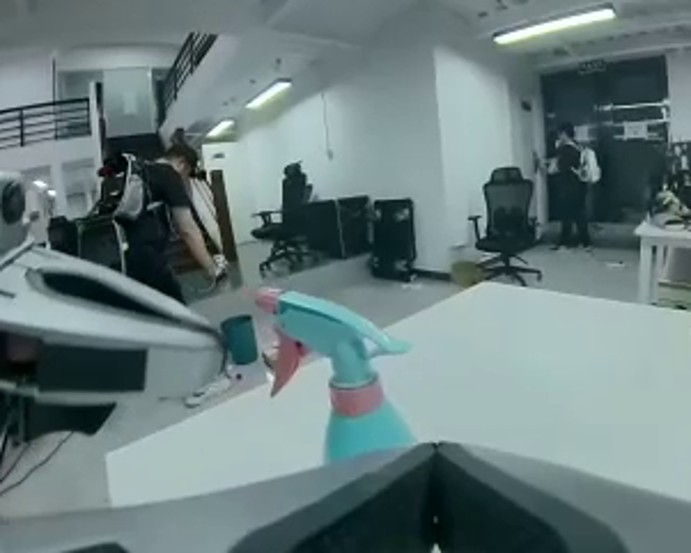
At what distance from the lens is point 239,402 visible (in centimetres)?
46.6

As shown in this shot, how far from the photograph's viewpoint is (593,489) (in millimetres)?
58

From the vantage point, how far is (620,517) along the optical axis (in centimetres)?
4.6

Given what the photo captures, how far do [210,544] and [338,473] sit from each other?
1.55 inches

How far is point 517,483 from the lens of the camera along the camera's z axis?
0.231 feet

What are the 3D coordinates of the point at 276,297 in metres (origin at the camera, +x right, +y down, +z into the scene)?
(-0.039, 0.012, 0.198)

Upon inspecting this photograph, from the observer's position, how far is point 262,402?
1.505 ft

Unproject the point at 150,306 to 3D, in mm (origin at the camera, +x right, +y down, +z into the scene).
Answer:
(-94, 14, 162)

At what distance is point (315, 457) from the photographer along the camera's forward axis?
0.341 metres

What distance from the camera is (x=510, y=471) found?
0.076m

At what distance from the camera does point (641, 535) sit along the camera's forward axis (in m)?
0.040

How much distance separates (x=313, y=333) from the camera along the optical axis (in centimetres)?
19.2

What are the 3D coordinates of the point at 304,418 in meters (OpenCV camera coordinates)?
(-0.055, 0.172, 0.411)
